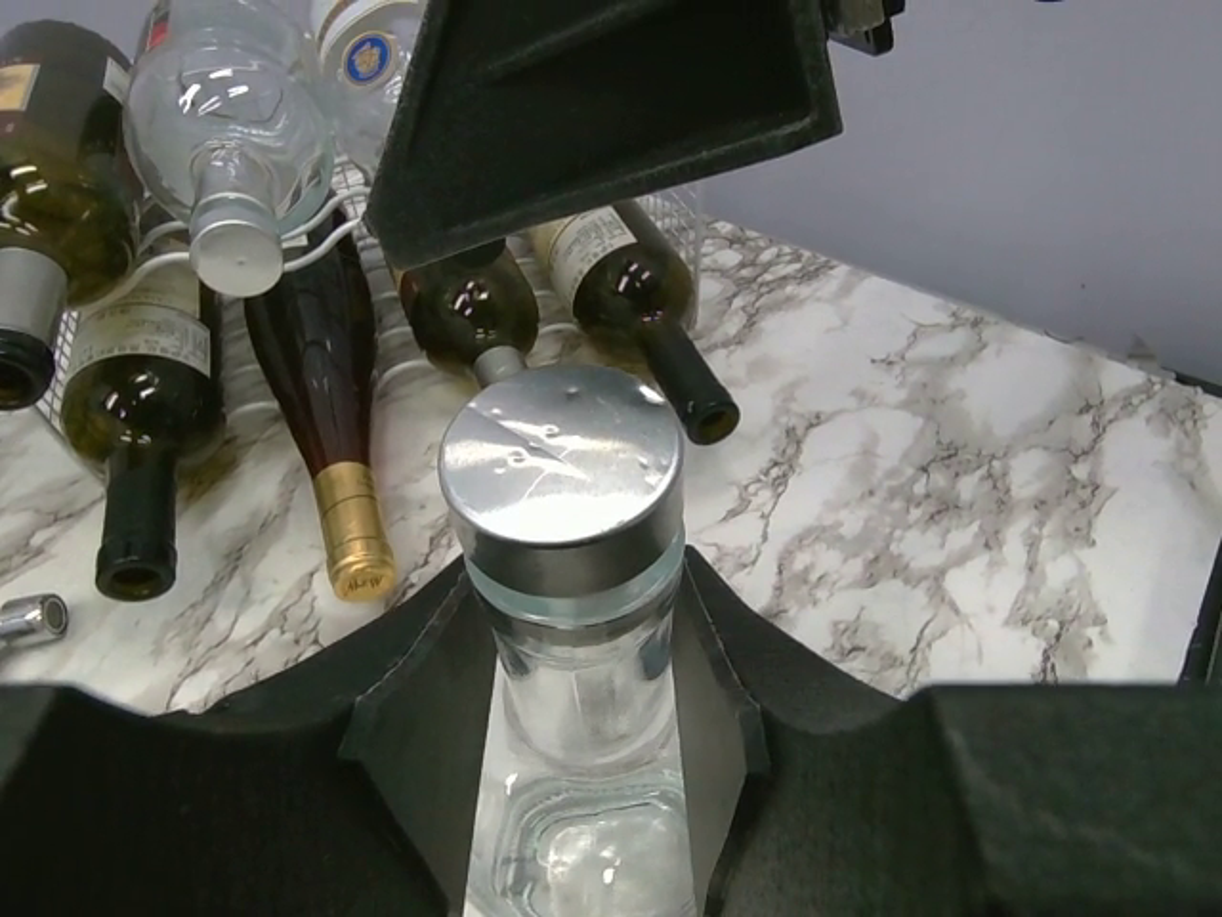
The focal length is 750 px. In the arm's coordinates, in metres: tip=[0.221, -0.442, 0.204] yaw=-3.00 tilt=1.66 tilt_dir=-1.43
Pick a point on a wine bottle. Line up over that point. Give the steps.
Wine bottle: pixel (468, 304)
Spot straight below the gripper: (615, 859)
Gap right in the picture ≈ -0.079 m
Gap up in the picture ≈ 0.268 m
Picture right, in the arm's axes = (cos(yaw), sin(yaw)) = (cos(-3.00), sin(-3.00)) = (-0.990, -0.141)
Picture up, in the arm's axes = (-sin(yaw), cos(yaw)) = (0.141, -0.990)
Move = gap right * picture right + gap up * picture up = -0.079 * (-0.990, -0.141) + 0.268 * (0.141, -0.990) = (0.116, -0.254) m
New position = tip + move = (0.221, -0.442) + (0.116, -0.254) = (0.337, -0.696) m
Length of the move = sqrt(0.116^2 + (-0.254)^2) = 0.279 m
Already lined up (within 0.02 m)? 0.279 >= 0.02, so no
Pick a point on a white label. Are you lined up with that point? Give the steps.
White label: pixel (155, 319)
Spot straight below the gripper: (615, 859)
Gap right in the picture ≈ -0.239 m
Gap up in the picture ≈ 0.240 m
Picture right, in the arm's axes = (cos(yaw), sin(yaw)) = (cos(-3.00), sin(-3.00)) = (-0.990, -0.141)
Picture up, in the arm's axes = (-sin(yaw), cos(yaw)) = (0.141, -0.990)
Move = gap right * picture right + gap up * picture up = -0.239 * (-0.990, -0.141) + 0.240 * (0.141, -0.990) = (0.270, -0.204) m
New position = tip + move = (0.221, -0.442) + (0.270, -0.204) = (0.491, -0.646) m
Length of the move = sqrt(0.270^2 + (-0.204)^2) = 0.338 m
Lined up (within 0.02 m)? 0.338 >= 0.02, so no
